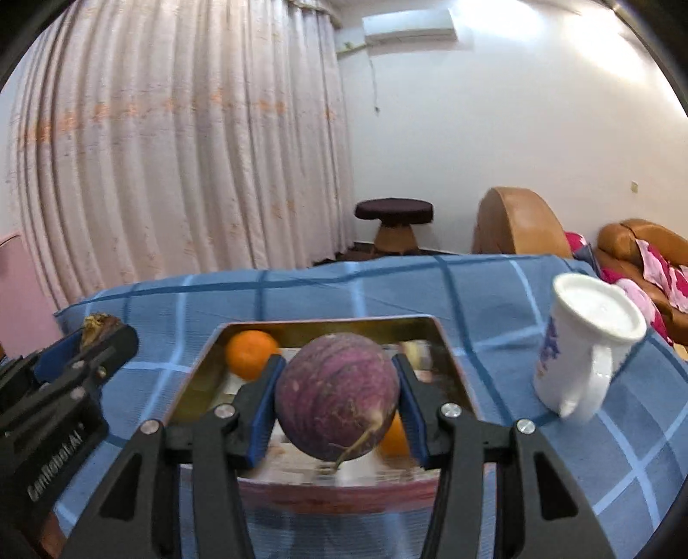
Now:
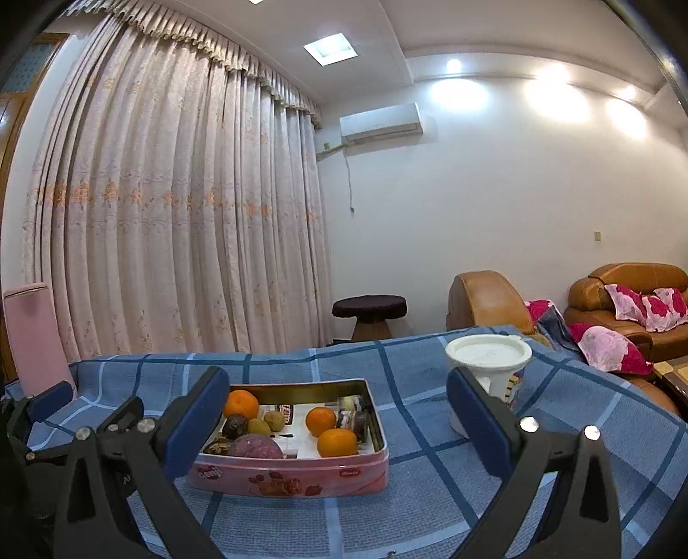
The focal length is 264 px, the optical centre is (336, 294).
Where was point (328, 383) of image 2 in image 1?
[382, 320]
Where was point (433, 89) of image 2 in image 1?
[469, 1]
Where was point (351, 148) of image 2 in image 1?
[376, 48]
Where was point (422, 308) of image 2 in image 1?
[447, 216]
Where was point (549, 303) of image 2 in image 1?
[581, 239]
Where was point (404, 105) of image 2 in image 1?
[436, 11]
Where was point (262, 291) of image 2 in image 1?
[279, 192]
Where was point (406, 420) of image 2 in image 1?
[480, 376]
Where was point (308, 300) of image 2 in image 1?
[328, 201]
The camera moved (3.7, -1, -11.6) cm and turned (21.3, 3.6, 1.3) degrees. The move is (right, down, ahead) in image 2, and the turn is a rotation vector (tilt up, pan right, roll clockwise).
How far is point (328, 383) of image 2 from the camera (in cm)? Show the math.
In image 1: (382, 320)
Lens distortion: small
Without the rotation = (382, 320) rotated by (-21.3, -3.6, -1.3) degrees = (371, 426)
Shift in x = 371 - 328 = 43 px
Pixels from centre = 371 - 336 = 35 px
Depth = (focal length * move right - pixels from centre * move ahead) / shift = (264 * 3.7 - 35 * (-11.6)) / 43 = (976.8 - (-406)) / 43 = 1382.8 / 43 = 32.2 cm
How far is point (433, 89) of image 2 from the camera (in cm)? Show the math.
In image 1: (469, 1)
Lens distortion: too large to triangulate
Estimated depth: about 197.3 cm
